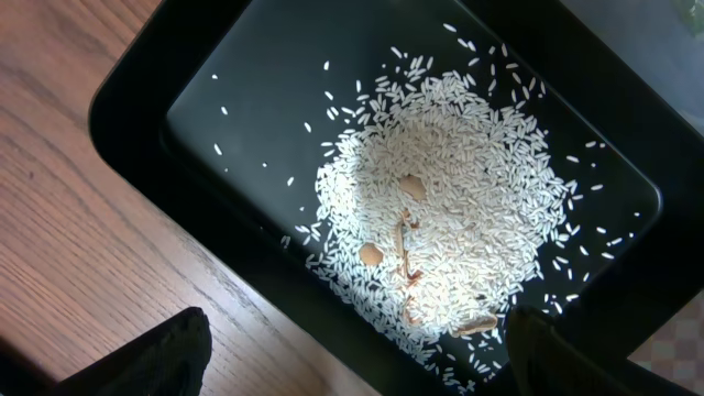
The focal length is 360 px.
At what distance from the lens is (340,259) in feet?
0.683

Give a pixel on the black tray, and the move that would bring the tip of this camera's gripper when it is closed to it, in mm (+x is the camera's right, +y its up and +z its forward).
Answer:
(131, 121), offset (-117, 74, 91)

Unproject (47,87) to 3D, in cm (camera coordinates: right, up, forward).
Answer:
(-17.9, 6.5, 20.6)

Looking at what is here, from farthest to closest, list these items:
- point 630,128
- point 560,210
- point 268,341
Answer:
point 268,341 > point 560,210 > point 630,128

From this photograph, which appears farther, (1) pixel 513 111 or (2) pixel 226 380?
(2) pixel 226 380

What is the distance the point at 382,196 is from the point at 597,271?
132mm

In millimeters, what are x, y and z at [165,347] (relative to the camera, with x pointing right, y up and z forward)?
(-40, -31, 75)

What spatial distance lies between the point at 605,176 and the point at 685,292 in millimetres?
66

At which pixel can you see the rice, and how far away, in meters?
(441,209), 0.199 meters

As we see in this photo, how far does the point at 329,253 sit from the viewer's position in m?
0.208

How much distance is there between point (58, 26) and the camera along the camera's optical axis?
0.661 ft

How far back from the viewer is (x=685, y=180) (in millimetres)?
177

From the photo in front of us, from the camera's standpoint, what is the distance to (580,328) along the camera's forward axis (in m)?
0.196

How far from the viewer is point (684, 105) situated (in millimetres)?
189

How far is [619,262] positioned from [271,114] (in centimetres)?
21.4

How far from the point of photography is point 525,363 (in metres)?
0.086

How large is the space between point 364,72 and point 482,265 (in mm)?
126

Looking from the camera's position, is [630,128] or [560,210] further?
[560,210]

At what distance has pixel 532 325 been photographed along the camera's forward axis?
8.2cm
